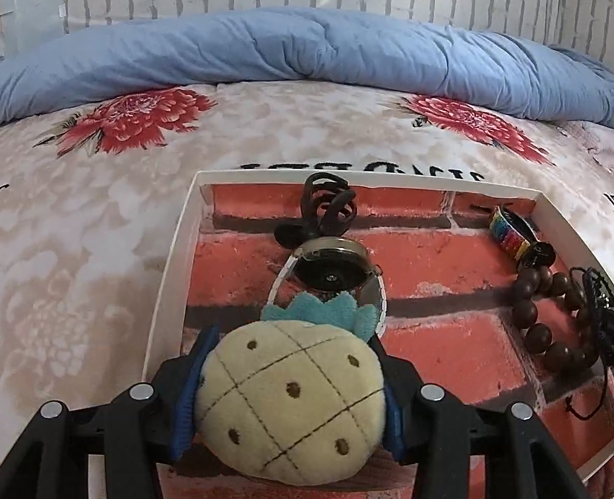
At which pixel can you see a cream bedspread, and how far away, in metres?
[44, 296], 0.158 metres

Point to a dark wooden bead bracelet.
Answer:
(538, 322)

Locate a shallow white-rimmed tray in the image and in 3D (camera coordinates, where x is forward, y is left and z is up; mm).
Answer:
(175, 279), at (156, 68, -16)

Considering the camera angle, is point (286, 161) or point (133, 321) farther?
point (286, 161)

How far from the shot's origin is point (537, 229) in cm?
26.5

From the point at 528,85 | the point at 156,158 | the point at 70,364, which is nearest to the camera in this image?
the point at 70,364

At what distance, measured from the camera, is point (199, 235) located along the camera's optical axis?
21.0 centimetres

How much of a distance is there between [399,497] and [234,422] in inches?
3.68

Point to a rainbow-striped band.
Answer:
(510,232)

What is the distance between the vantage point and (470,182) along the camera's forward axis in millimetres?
251

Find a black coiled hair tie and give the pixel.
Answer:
(328, 203)

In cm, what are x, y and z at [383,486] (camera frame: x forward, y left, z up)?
(8.9, -2.9, -8.5)

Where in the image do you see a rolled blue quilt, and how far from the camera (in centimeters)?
(286,52), 49.8 centimeters

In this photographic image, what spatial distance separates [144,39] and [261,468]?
66.6 centimetres

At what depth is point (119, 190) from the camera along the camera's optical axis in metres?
0.252

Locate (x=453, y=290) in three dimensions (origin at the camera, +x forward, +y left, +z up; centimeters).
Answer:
(19.6, -9.8, -2.7)

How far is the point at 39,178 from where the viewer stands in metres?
0.267

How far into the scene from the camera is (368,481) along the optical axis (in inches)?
3.46

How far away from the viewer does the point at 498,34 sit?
0.616 m

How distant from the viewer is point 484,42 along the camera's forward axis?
22.70 inches

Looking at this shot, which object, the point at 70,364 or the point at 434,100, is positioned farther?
the point at 434,100

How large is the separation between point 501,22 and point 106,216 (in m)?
1.329

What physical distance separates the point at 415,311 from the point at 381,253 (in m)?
0.051
